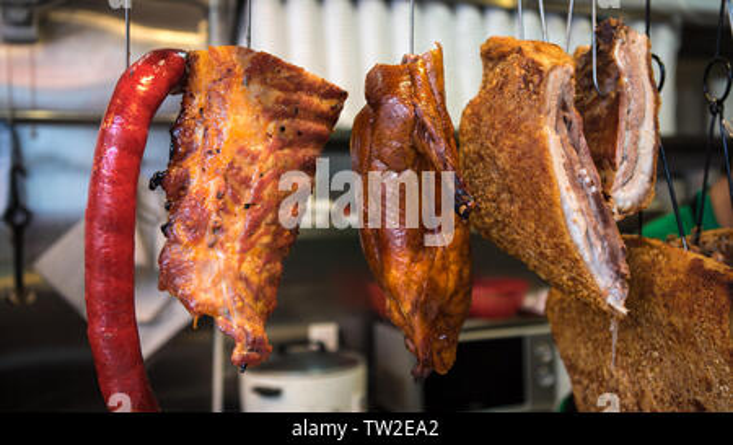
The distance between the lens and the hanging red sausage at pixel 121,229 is 75.2 cm.
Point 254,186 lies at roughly 82.3 cm from the camera.
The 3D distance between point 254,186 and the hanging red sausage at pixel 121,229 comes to 14.6 cm.
